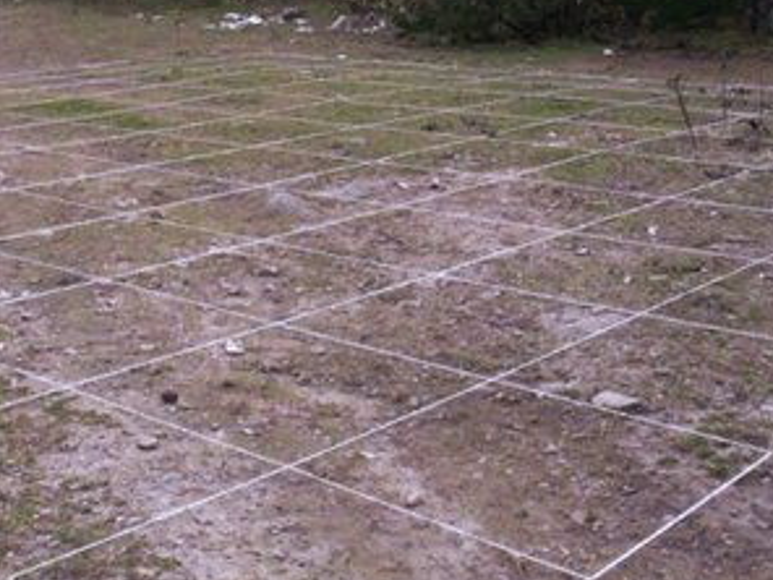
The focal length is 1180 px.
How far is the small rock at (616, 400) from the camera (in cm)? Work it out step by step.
Opposite edges: (591, 399), (648, 407)
Actual size: about 14.3 cm
Apparent size = sqrt((648 - 591)^2 + (407 - 399)^2) = 58 px
Distance from the camera = focal length * actual size / apparent size = 1180 * 14.3 / 58 = 290.9 cm
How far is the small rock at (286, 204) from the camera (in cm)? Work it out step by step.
Opposite edges: (265, 202), (307, 205)
Actual size: about 16.7 cm
Apparent size = sqrt((307 - 265)^2 + (205 - 202)^2) = 42 px
Distance from the camera = focal length * actual size / apparent size = 1180 * 16.7 / 42 = 469.2 cm
